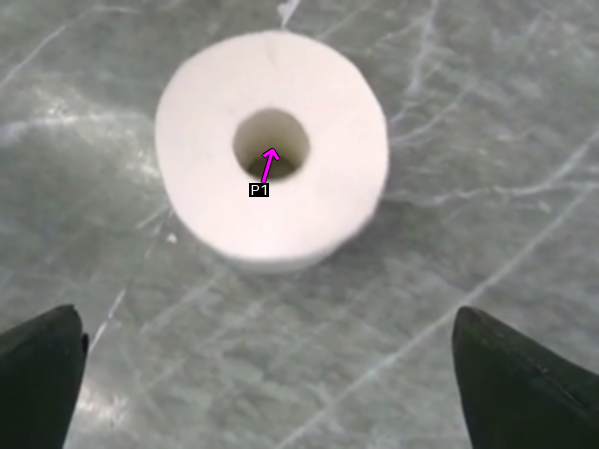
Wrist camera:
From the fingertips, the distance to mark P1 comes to 18.9 centimeters.
